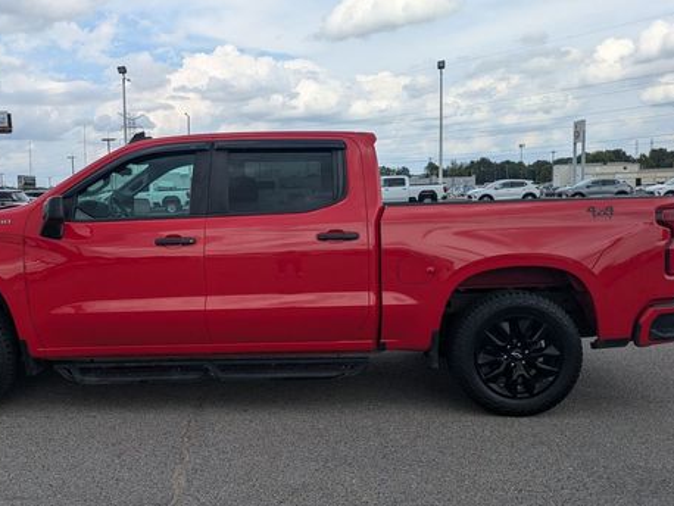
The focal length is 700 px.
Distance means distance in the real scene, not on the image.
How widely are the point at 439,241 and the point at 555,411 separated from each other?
1471 mm

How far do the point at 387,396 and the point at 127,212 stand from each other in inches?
91.5

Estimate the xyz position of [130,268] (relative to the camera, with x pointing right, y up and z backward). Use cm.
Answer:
(-135, -10, -447)

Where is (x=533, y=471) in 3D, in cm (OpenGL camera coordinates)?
(107, -119, -389)

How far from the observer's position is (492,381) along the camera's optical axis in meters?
4.76

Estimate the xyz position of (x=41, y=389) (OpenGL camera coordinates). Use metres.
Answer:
(-2.31, -1.07, -5.30)

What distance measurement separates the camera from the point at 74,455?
13.2ft

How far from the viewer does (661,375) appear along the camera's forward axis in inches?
230

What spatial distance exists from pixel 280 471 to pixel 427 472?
0.81m

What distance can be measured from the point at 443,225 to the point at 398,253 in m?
0.35

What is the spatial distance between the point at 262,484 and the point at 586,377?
3.22 meters

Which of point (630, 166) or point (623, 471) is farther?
point (630, 166)

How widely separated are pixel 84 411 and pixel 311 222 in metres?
2.09

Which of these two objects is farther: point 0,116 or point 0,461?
point 0,116

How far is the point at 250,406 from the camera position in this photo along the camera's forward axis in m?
4.92

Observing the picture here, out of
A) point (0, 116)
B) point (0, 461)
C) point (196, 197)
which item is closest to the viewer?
point (0, 461)

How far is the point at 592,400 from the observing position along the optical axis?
5180 mm

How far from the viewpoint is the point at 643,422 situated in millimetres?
4694

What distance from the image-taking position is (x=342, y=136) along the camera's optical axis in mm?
4881

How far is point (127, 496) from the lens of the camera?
3500mm

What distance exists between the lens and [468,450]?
4169 millimetres

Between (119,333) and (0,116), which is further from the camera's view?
(0,116)

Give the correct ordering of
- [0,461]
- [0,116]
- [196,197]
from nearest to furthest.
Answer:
[0,461] < [196,197] < [0,116]
